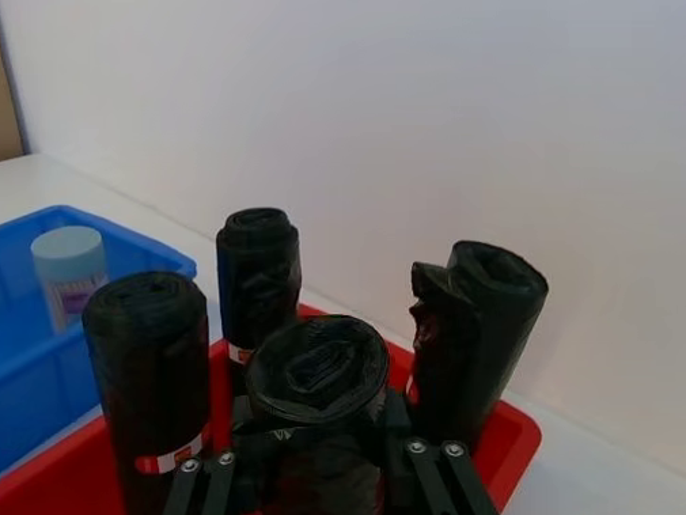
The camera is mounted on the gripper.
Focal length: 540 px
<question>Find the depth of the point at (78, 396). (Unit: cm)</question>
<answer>33.7</answer>
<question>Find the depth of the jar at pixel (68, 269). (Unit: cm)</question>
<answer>36.6</answer>
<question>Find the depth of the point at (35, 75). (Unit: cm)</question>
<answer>66.9</answer>
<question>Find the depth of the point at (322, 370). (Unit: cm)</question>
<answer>14.9</answer>
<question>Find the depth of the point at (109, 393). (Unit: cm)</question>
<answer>19.7</answer>
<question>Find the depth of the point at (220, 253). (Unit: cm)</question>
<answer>25.6</answer>
